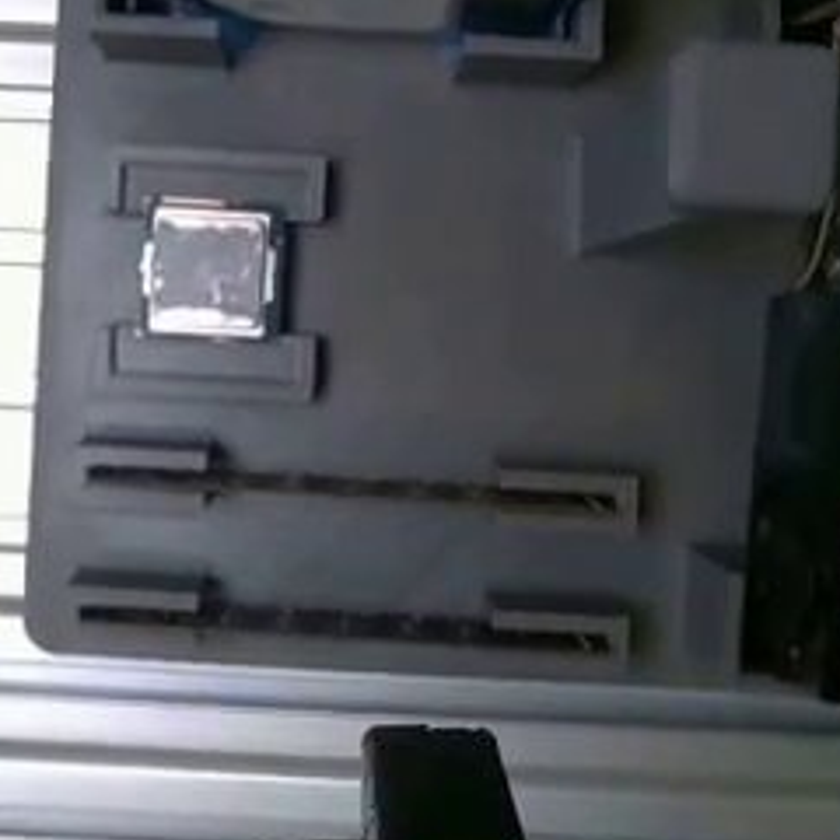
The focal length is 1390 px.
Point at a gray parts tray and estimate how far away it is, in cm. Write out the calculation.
Pixel: (460, 453)
Opposite edges: (393, 670), (435, 49)
Apparent span = sqrt((435 - 393)^2 + (670 - 49)^2) = 622 px
True span ≈ 16.6 cm
Depth = focal length * true span / apparent span = 1390 * 16.6 / 622 = 37.1 cm
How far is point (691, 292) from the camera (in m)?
0.369
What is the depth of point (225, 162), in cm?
35.9
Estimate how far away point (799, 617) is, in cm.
31.5
